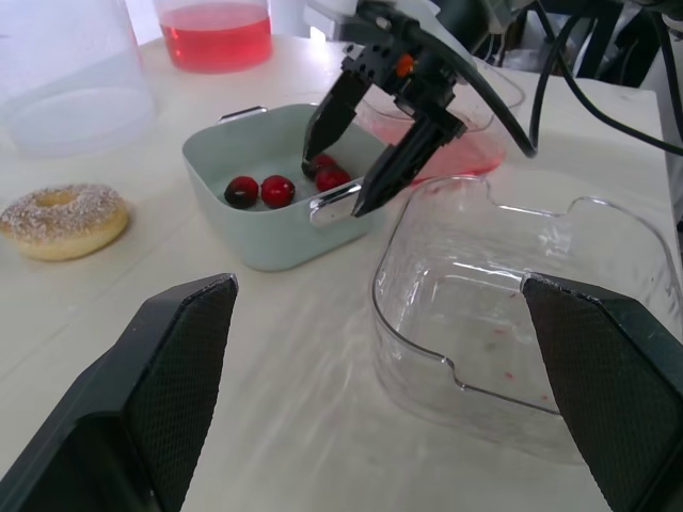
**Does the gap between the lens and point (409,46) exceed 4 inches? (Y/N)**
Y

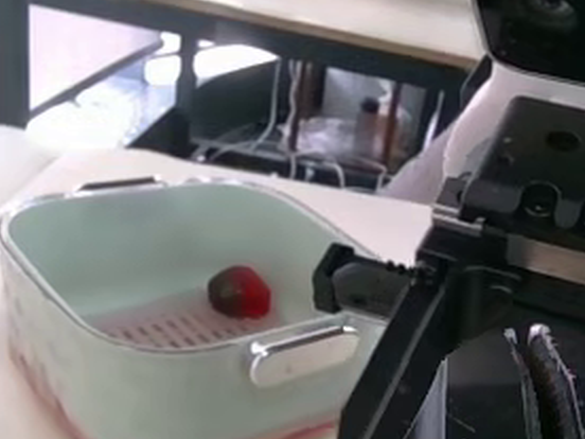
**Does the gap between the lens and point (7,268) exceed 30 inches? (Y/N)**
N

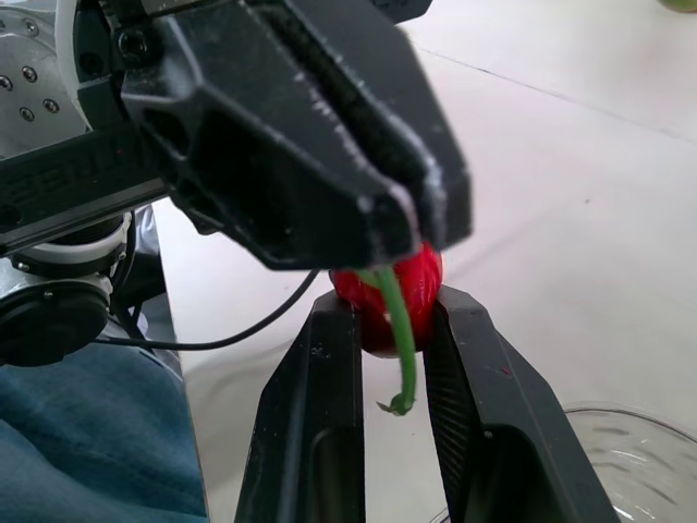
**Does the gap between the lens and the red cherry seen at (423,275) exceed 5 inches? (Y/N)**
N

